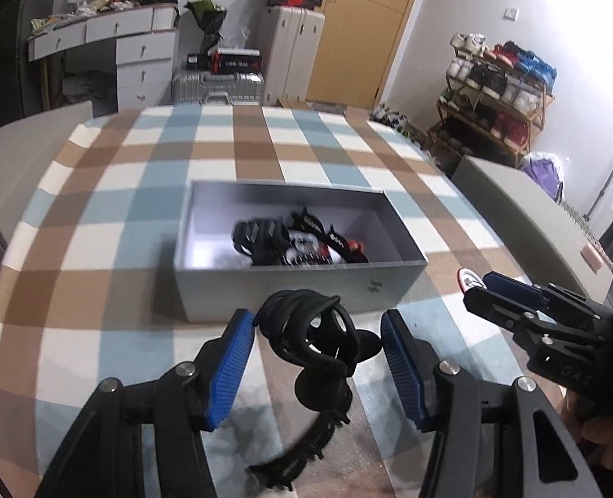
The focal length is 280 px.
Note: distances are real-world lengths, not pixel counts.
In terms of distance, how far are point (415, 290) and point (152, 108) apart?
58.6 centimetres

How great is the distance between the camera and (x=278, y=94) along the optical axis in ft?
4.814

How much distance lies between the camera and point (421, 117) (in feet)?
6.269

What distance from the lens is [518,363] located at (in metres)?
0.219

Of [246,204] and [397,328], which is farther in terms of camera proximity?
[246,204]

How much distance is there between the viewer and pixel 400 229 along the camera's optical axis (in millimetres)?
236

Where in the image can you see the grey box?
(299,282)

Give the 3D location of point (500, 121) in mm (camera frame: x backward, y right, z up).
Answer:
(-1086, 1029, 682)

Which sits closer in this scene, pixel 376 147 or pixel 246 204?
pixel 246 204

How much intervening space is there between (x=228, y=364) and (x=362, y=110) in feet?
8.391

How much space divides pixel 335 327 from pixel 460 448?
69 millimetres

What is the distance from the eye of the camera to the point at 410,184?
16.94 inches

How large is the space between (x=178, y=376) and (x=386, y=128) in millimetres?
693

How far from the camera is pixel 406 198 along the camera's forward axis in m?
0.394

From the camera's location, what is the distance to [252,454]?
138mm

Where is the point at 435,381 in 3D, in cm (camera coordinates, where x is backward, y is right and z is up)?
(-7.0, 3.9, -4.0)

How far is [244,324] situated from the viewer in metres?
0.106

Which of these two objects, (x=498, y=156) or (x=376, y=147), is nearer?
(x=376, y=147)
